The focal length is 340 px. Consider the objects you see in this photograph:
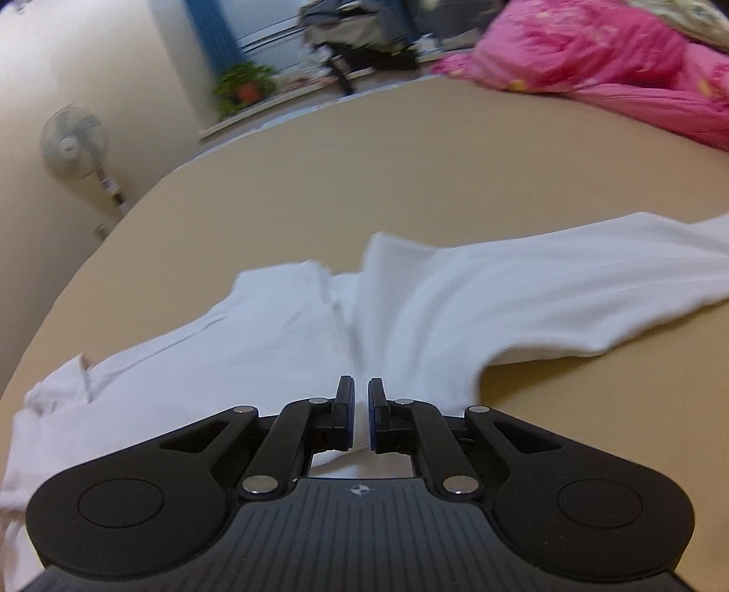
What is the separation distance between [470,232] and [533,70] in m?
0.639

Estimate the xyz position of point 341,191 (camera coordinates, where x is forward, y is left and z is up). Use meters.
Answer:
(0.500, 0.031, 0.170)

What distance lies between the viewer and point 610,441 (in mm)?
156

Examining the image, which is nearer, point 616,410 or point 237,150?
point 616,410

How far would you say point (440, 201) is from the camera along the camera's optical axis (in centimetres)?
40.4

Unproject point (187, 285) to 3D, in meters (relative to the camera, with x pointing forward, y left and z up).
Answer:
(0.439, 0.247, 0.025)

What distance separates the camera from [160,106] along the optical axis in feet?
4.781

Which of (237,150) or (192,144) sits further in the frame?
(192,144)

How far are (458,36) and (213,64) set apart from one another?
5.366ft

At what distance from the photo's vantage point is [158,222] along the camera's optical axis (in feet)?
2.404

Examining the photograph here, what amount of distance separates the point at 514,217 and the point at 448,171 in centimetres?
15.7

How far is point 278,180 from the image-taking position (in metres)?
0.633

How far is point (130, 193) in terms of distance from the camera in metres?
1.692

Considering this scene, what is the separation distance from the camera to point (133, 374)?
303mm

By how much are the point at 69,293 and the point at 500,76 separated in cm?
130.4

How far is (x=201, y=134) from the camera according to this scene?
5.357ft

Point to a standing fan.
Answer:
(73, 141)

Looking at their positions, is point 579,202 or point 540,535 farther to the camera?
point 579,202
